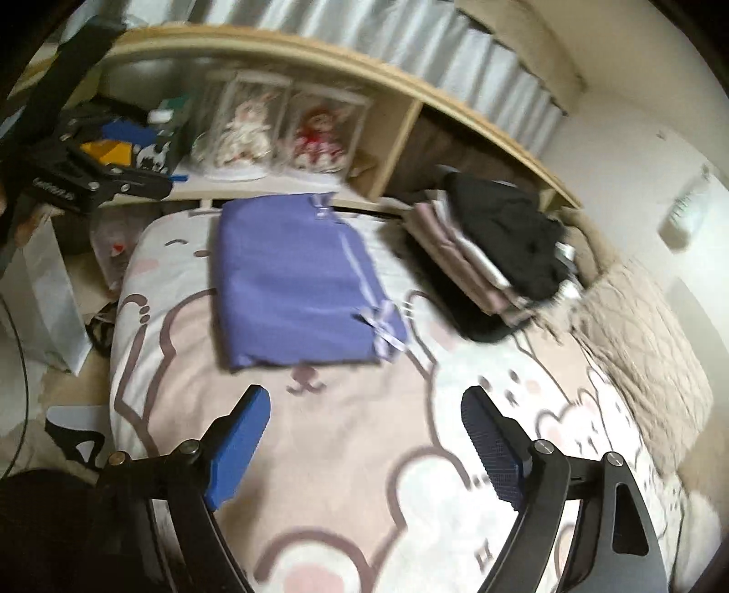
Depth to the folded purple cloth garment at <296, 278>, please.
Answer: Roughly 0.293 m.
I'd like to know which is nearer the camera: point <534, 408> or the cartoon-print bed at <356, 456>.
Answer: The cartoon-print bed at <356, 456> is the nearer one.
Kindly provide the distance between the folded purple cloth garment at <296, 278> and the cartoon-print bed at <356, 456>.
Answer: That's roughly 0.188 m.
